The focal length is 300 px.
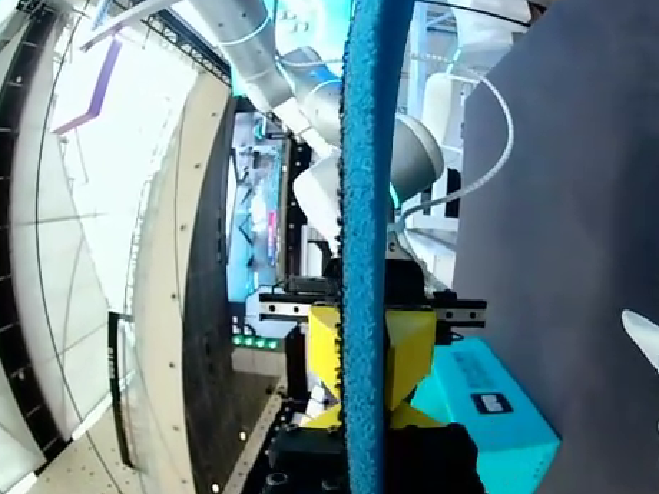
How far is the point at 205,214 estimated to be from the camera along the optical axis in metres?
6.16

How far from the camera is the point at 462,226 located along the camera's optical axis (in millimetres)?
826

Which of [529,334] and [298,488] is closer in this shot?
[298,488]

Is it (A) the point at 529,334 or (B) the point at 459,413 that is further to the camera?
(A) the point at 529,334

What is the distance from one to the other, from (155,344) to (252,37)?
634.5cm

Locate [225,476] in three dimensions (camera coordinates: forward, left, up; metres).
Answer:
(5.769, 2.930, -5.634)

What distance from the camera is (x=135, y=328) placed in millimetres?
5171

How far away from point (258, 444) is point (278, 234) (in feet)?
17.72

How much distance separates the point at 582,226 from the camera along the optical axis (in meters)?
0.28

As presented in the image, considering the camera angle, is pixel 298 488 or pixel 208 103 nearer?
pixel 298 488

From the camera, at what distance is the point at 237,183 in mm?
6868

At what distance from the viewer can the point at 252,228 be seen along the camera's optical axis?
6974 millimetres

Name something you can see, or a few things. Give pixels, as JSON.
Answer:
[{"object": "insole", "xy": [370, 216]}]

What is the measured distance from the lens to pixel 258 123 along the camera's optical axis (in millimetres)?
6723

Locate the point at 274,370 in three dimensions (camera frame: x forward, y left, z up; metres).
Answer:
(7.307, 1.502, -3.126)

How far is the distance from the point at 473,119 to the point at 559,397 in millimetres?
725

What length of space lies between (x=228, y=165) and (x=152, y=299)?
3.37m

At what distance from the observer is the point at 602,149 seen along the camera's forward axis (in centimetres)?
23.0
